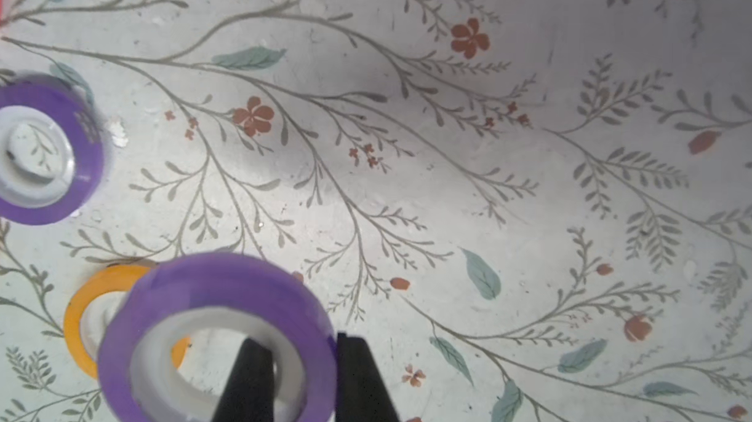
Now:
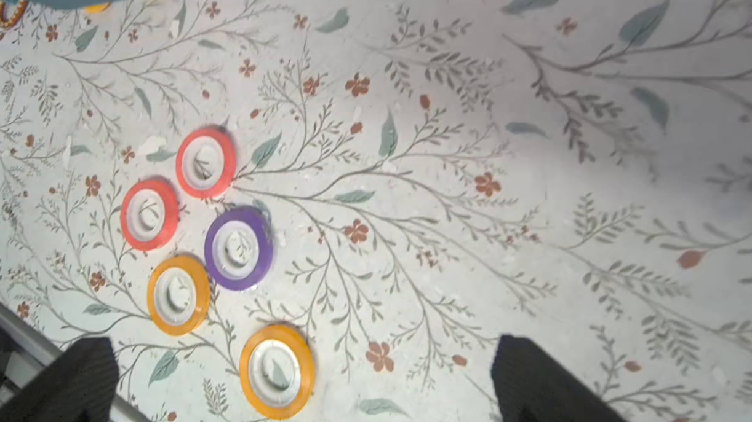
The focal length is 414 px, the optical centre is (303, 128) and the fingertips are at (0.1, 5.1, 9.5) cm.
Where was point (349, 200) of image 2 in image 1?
[240, 65]
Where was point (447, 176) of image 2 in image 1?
[409, 24]
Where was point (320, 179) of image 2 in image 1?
[184, 26]
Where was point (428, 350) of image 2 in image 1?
[358, 276]
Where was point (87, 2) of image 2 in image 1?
out of view
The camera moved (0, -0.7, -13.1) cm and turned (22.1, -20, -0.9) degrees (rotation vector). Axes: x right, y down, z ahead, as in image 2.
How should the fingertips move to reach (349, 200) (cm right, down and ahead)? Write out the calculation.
In image 1: (240, 65)
Lens distortion: small
Without the rotation = (240, 65) rotated by (-22.1, 20, 0.9) degrees = (388, 229)
Parallax in x = 388 - 349 = 39 px
Pixels from centre = 388 - 303 = 85 px
Depth = (focal length × move right - pixels from centre × move ahead) / parallax = (414 × 0 - 85 × (-13.1)) / 39 = (0 - (-1113.5)) / 39 = 1113.5 / 39 = 28.6 cm
Right of the camera ≈ 3.2 cm
Down from the camera ≈ 4.6 cm
Offset = (right, down, depth) - fingertips = (3.2, 4.6, 28.6) - (0.1, 5.1, 9.5) = (3.1, -0.5, 19.1) cm
Would closing now pinch that exact spot? no
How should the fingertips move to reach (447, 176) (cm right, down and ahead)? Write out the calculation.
In image 1: (409, 24)
Lens distortion: small
Without the rotation = (409, 24) rotated by (-22.1, 20, 0.9) degrees = (583, 187)
Parallax in x = 583 - 447 = 136 px
Pixels from centre = 583 - 303 = 280 px
Depth = (focal length × move right - pixels from centre × move ahead) / parallax = (414 × 0 - 280 × (-13.1)) / 136 = (0 - (-3668)) / 136 = 3668 / 136 = 27.0 cm
Right of the camera ≈ 9.4 cm
Down from the camera ≈ 2.9 cm
Offset = (right, down, depth) - fingertips = (9.4, 2.9, 27.0) - (0.1, 5.1, 9.5) = (9.3, -2.2, 17.5) cm
Would closing now pinch that exact spot? no
